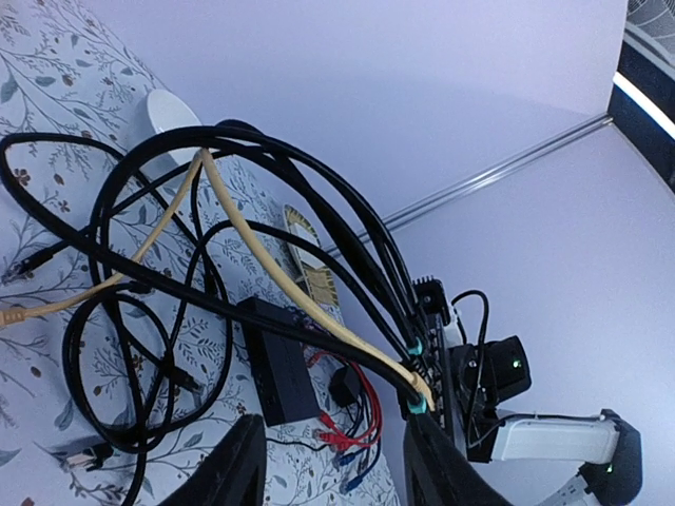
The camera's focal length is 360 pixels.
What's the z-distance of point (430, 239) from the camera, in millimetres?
907 millimetres or so.
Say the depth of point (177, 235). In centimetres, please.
Somewhere near 38.4 centimetres.
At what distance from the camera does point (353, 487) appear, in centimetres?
It's roughly 44.4 centimetres from the lens.
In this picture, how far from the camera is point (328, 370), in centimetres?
Looks like 60.9 centimetres.
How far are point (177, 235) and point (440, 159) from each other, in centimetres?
About 65.0 centimetres, straight-line.
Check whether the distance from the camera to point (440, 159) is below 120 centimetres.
yes
